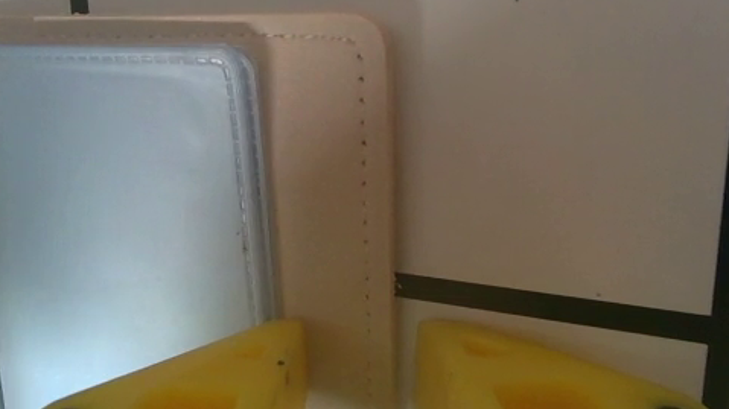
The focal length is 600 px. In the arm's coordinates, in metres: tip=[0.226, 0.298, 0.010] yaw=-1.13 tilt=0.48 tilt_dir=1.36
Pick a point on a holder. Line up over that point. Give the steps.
Holder: pixel (323, 196)
Going straight down, the gripper lands at: (364, 348)
Gap right in the picture ≈ -0.004 m
Gap up in the picture ≈ 0.025 m
Picture right, in the arm's axes = (cos(yaw), sin(yaw)) = (cos(-1.13), sin(-1.13)) = (0.427, -0.904)
Picture up, in the arm's axes = (-sin(yaw), cos(yaw)) = (0.904, 0.427)
Move = gap right × picture right + gap up × picture up = -0.004 × (0.427, -0.904) + 0.025 × (0.904, 0.427) = (0.021, 0.014) m
Target = tip + move = (0.226, 0.298) + (0.021, 0.014) = (0.247, 0.312) m
Length of the move = √(0.021² + 0.014²) = 0.025 m
Lined up before the move (within 0.02 m)? 0.025 ≥ 0.02, so no
